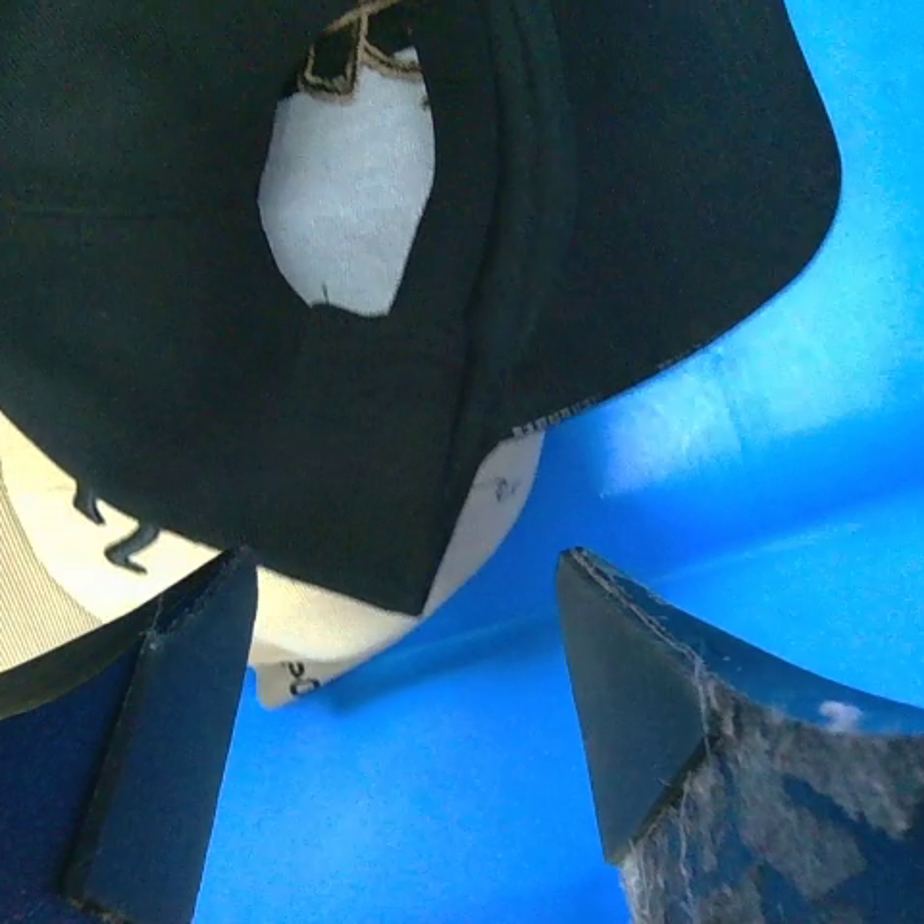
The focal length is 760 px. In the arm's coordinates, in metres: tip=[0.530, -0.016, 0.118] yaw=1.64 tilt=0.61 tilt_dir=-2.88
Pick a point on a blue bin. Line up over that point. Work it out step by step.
Blue bin: at (811, 482)
Where the gripper would land: (427, 507)
Offset right in the picture ≈ 0.115 m
Offset up in the picture ≈ -0.010 m (measured parallel to the ground, though from here the point appears above the landing spot)
Picture right, in the arm's axes = (cos(yaw), sin(yaw)) = (cos(1.64), sin(1.64)) = (-0.069, 0.998)
Picture up, in the arm's axes = (-sin(yaw), cos(yaw)) = (-0.998, -0.069)
Move = offset right · picture right + offset up · picture up = 0.115 · (-0.069, 0.998) + (-0.010) · (-0.998, -0.069) = (0.002, 0.115) m
Goal = tip + move = (0.530, -0.016) + (0.002, 0.115) = (0.532, 0.099) m
Distance to move = √(0.002² + 0.115²) = 0.115 m
Lined up before the move (within 0.02 m)? 0.115 ≥ 0.02, so no
